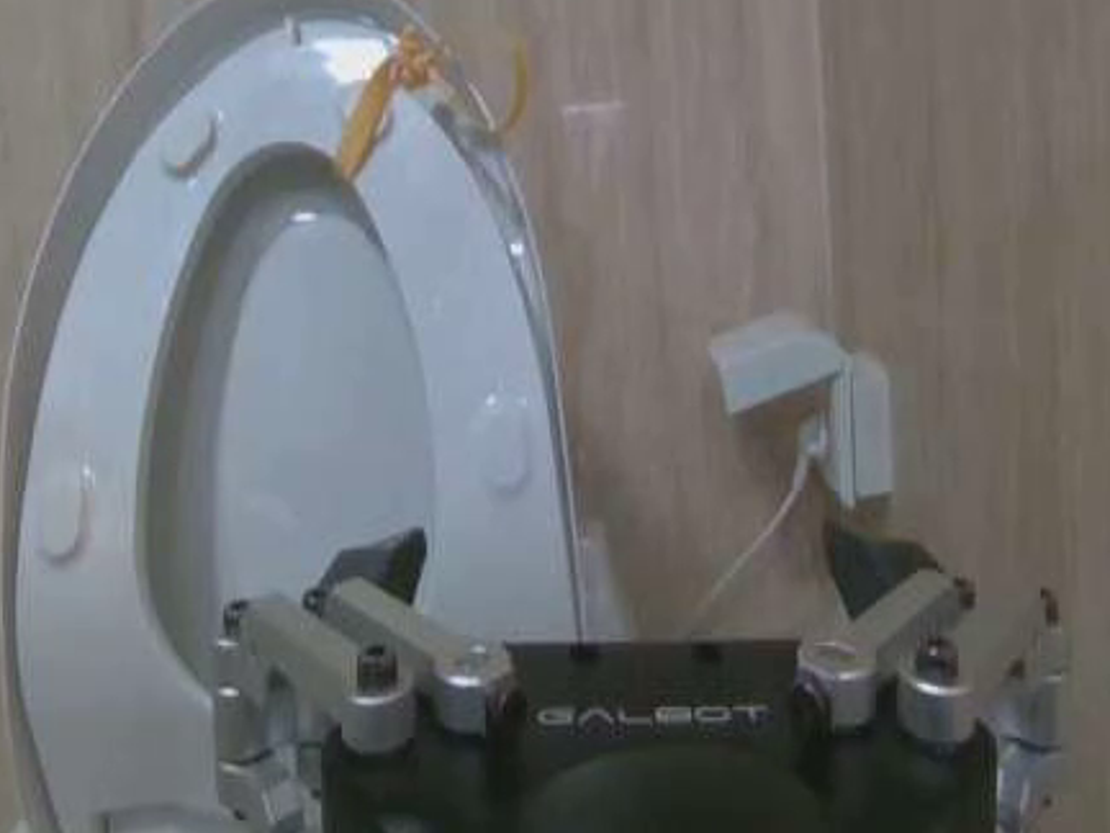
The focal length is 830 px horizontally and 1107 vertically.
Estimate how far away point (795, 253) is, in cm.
88.7
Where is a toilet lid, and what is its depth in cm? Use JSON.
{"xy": [283, 363], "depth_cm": 62.2}
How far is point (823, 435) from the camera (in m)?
0.817
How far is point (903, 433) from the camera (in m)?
0.794
